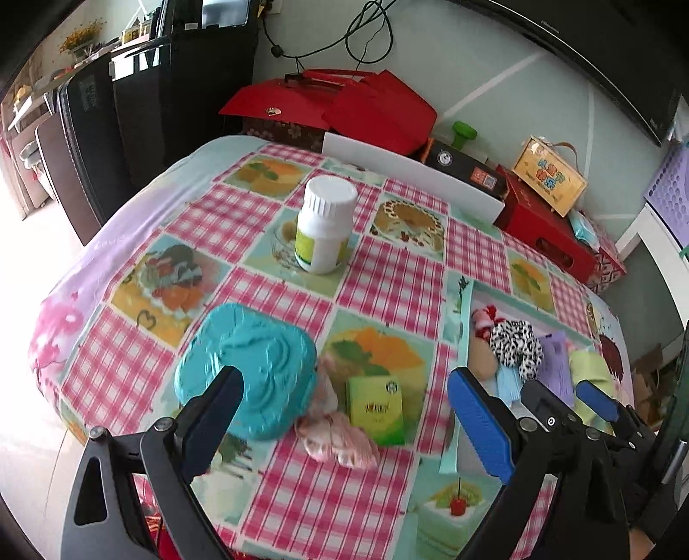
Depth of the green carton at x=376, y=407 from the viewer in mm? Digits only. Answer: 210
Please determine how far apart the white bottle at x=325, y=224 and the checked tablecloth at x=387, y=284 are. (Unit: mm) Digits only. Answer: 115
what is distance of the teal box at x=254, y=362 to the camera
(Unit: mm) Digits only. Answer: 150
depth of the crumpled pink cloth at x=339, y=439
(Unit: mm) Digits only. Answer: 167
